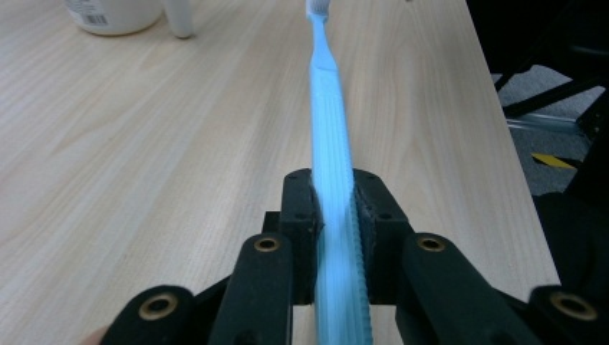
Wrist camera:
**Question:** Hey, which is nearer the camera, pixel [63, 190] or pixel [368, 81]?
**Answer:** Pixel [63, 190].

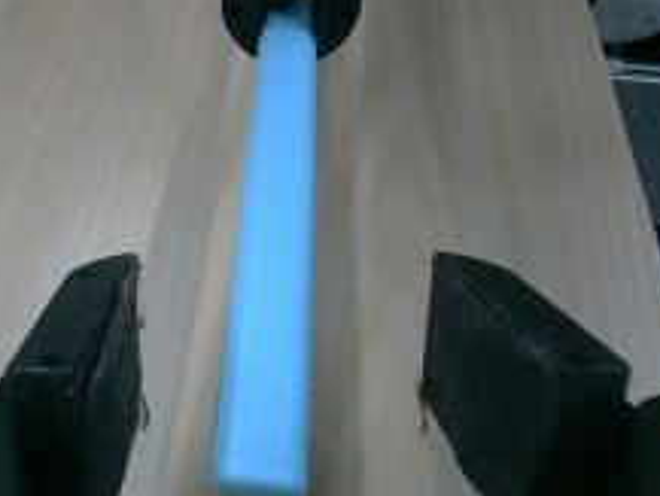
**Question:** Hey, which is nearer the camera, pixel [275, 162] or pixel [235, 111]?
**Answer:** Pixel [275, 162].

